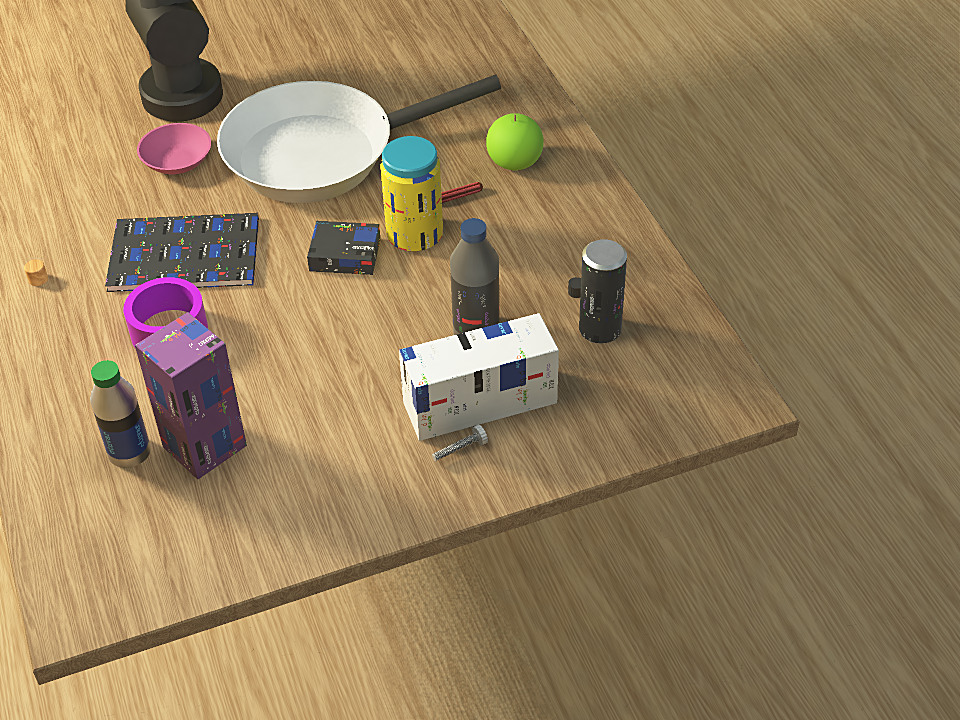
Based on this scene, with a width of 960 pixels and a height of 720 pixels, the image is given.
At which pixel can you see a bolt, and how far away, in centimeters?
(452, 448), 169.7 centimeters

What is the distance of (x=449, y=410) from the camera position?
1.70m

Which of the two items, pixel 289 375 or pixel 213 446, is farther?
pixel 289 375

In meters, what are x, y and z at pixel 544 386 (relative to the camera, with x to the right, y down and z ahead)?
(0.076, 0.031, 1.730)

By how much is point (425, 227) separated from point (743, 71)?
1.74m

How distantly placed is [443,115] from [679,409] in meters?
0.64

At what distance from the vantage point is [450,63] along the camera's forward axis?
2.23 m

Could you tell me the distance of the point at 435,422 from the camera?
1.71 metres

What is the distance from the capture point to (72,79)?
7.267 feet

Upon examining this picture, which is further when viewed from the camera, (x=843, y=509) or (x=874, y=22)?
(x=874, y=22)

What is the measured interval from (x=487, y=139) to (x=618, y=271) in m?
0.39

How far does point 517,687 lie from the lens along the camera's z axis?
92.14 inches

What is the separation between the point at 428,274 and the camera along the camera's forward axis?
6.283ft

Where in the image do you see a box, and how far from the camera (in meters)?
(479,376), 1.678 meters

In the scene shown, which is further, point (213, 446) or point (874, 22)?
point (874, 22)

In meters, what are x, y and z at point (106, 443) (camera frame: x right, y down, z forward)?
(-0.427, 0.095, 1.681)

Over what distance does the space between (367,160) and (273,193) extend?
0.502 feet

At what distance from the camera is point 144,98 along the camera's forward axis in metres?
2.13

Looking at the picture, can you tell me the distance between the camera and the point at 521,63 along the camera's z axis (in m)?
2.22
